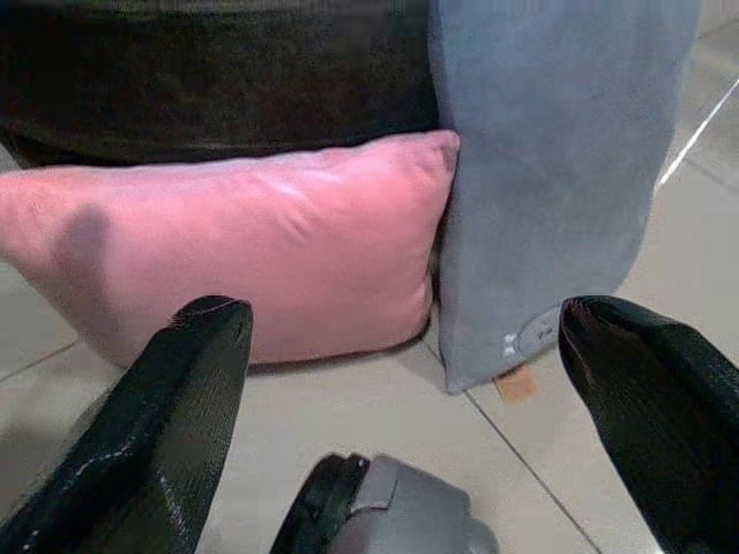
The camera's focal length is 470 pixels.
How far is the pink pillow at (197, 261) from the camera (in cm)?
40.2
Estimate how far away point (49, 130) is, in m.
0.422
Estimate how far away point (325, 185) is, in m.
0.365
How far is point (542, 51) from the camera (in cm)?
30.5
